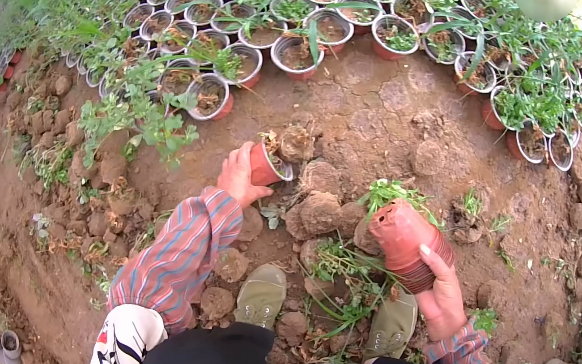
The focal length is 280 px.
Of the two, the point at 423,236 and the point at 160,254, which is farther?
the point at 423,236

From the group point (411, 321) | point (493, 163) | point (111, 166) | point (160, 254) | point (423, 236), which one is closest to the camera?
point (160, 254)

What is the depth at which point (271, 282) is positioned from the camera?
1.709 ft

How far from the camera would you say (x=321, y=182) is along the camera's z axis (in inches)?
19.80

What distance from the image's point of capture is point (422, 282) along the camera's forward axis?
1.115ft

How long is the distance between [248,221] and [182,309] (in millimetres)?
250

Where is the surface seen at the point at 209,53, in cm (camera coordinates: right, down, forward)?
(-15.8, -26.6, 49.3)

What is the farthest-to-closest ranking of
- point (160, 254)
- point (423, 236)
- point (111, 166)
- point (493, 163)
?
point (111, 166)
point (493, 163)
point (423, 236)
point (160, 254)

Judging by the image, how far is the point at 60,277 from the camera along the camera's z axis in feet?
2.154

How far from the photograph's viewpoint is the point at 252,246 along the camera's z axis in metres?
0.558

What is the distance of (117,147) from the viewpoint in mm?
619

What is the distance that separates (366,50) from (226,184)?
1.374 feet

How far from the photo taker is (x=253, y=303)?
19.69 inches

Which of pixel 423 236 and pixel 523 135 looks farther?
pixel 523 135

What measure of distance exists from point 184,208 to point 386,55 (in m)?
0.518

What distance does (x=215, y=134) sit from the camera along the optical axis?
0.585 meters

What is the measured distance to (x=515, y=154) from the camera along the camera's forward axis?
0.486 m

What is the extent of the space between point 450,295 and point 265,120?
0.473m

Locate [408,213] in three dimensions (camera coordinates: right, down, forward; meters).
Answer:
(0.165, 0.040, 0.359)

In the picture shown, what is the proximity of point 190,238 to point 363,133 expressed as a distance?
393mm

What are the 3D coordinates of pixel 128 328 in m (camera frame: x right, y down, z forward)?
(-0.154, 0.131, 0.197)

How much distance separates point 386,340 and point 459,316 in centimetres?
19.1

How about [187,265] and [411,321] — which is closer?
[187,265]
